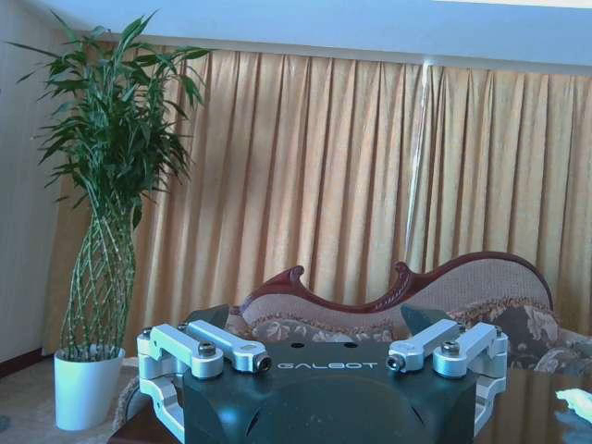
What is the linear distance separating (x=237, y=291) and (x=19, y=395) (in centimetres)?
136.3

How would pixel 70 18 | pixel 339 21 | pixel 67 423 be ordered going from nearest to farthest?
pixel 67 423 < pixel 339 21 < pixel 70 18

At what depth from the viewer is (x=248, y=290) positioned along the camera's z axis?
2539 millimetres

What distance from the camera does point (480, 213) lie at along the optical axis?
2.50m

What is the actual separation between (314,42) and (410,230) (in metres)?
1.39

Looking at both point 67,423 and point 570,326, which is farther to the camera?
point 570,326

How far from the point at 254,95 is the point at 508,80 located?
179.4cm

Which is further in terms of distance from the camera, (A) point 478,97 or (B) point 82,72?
(A) point 478,97

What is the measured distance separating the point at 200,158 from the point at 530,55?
2237mm

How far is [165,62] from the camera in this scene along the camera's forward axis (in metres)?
1.96

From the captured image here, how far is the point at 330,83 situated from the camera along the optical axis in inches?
101.19

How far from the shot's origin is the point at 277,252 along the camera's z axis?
2.54m

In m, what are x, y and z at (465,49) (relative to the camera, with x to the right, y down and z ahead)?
(1.035, -1.094, 2.224)

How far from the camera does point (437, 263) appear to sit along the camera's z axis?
2511mm

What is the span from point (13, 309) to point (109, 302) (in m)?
0.90

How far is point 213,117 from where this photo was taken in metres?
2.60

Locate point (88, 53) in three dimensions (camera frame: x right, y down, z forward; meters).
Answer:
(-1.455, -1.209, 2.508)

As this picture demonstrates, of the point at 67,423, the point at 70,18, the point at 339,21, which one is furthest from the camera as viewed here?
the point at 70,18

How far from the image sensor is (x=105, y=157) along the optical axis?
1813 mm

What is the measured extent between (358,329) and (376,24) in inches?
65.78

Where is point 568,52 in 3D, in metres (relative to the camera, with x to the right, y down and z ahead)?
(1.611, -1.041, 2.151)

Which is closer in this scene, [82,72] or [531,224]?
[82,72]

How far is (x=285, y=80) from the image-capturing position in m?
2.59
